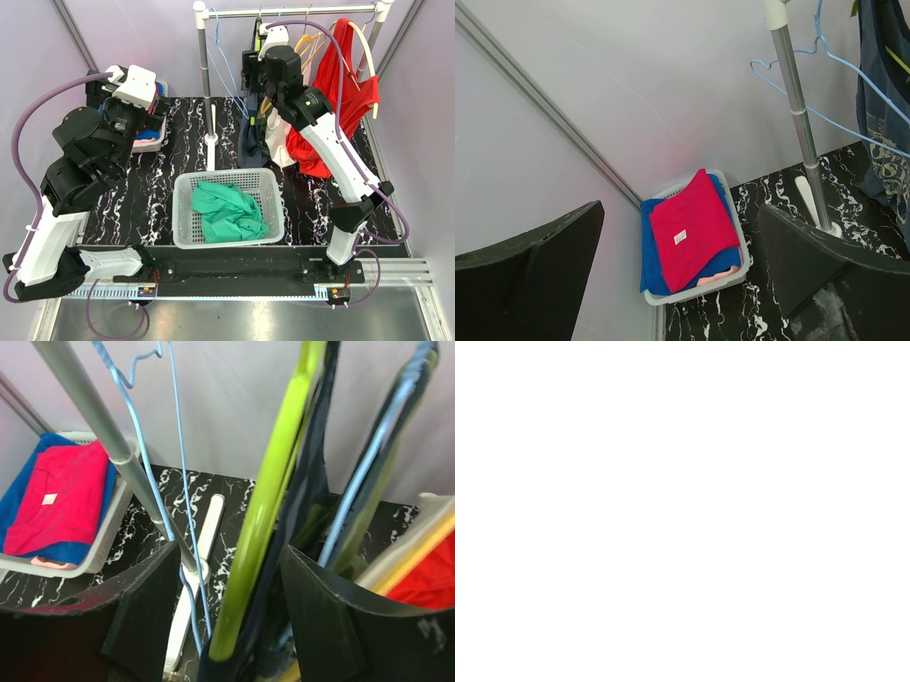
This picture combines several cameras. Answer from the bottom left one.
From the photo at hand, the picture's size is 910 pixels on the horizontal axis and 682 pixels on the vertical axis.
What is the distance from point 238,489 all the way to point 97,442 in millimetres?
332

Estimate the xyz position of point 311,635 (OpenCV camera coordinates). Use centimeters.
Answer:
(2.7, 4.0, 9.1)

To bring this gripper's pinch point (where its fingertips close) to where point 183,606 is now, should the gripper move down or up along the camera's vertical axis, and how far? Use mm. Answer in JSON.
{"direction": "down", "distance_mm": 163}

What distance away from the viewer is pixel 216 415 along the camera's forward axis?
0.53m

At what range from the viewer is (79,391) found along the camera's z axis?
19.1 centimetres

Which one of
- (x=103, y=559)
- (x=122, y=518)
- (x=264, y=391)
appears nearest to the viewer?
(x=264, y=391)

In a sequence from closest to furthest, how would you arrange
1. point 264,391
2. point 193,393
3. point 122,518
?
point 264,391
point 193,393
point 122,518

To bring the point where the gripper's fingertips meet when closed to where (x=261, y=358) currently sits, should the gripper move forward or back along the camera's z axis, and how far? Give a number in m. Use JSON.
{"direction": "forward", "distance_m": 0.258}

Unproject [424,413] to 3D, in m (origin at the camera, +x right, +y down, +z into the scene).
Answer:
(0.293, -0.153, 0.415)

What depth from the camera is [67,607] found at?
0.07m

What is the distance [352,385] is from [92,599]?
1.479 ft

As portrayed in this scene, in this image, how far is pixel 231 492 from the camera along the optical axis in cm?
68.1

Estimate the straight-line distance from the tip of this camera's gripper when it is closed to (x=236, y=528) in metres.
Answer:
0.48

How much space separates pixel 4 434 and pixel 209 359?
53.5 cm

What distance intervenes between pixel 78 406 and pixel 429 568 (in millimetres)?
470

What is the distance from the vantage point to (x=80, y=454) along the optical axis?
2.033ft

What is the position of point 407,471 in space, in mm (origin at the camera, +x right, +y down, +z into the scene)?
(342, -82, 531)

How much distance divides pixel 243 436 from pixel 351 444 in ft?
0.68

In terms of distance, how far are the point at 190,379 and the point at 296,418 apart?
396 millimetres

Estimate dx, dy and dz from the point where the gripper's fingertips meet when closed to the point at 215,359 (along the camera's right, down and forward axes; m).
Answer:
(-0.022, -0.260, 0.279)

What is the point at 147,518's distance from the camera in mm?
670

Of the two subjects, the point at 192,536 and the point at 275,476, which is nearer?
the point at 275,476

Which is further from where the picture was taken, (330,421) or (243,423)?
(243,423)

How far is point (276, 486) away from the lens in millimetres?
135

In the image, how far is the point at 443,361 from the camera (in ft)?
1.13

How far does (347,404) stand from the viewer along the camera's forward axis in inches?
17.22

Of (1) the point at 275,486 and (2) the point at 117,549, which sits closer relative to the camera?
(1) the point at 275,486
